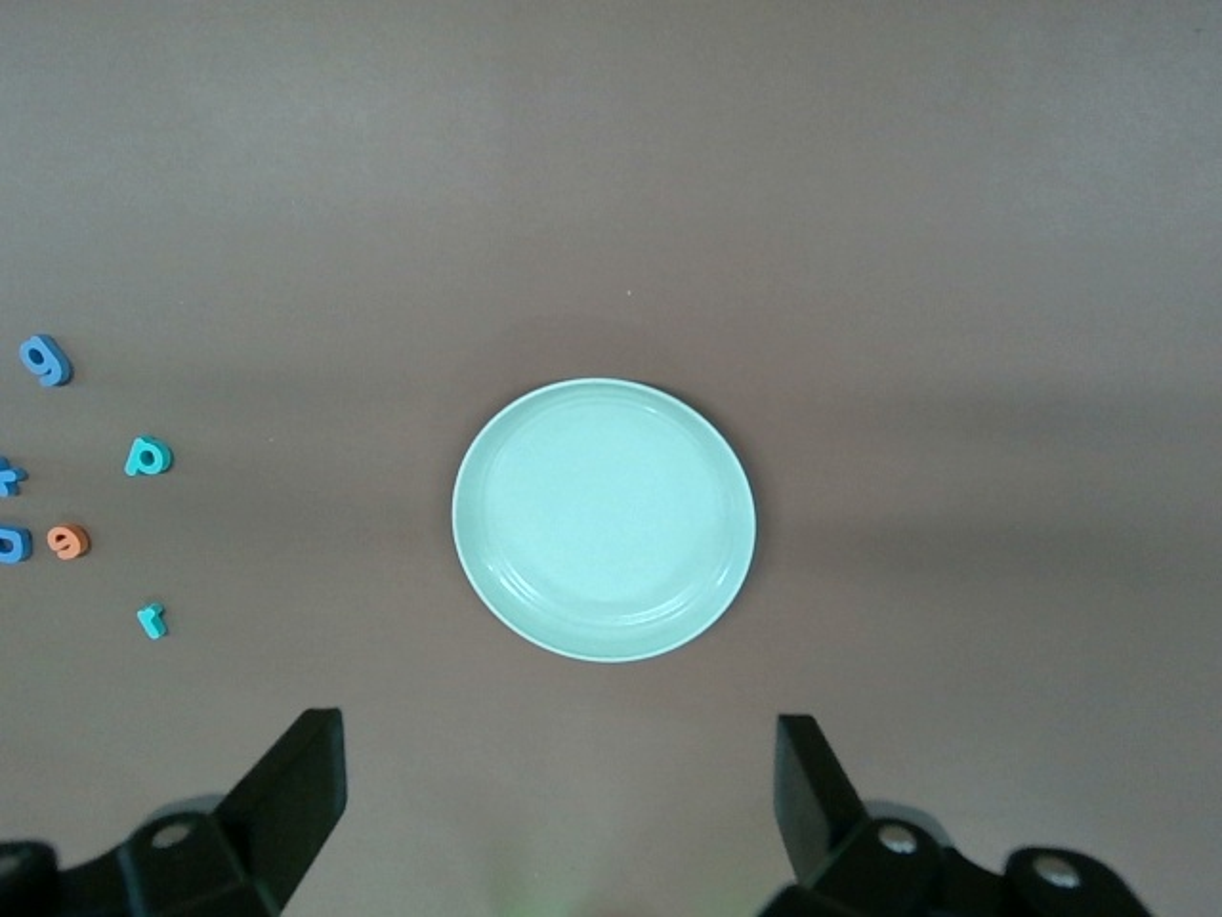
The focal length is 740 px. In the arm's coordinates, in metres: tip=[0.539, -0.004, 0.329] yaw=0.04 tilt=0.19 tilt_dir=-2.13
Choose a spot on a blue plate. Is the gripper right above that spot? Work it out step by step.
Blue plate: pixel (604, 511)
Where the gripper would land: (649, 416)
Error right in the picture ≈ -0.030 m
Error up in the picture ≈ -0.066 m
Picture right, in the arm's axes = (cos(yaw), sin(yaw)) = (cos(0.04), sin(0.04)) = (0.999, 0.040)
Picture up, in the arm's axes = (-sin(yaw), cos(yaw)) = (-0.040, 0.999)
Move = error right × picture right + error up × picture up = -0.030 × (0.999, 0.040) + (-0.066) × (-0.040, 0.999) = (-0.027, -0.067) m
New position = tip + move = (0.539, -0.004) + (-0.027, -0.067) = (0.512, -0.071) m
Distance to move = √((-0.027)² + (-0.067)²) = 0.072 m
Lined up (within 0.02 m)? 0.072 ≥ 0.02, so no
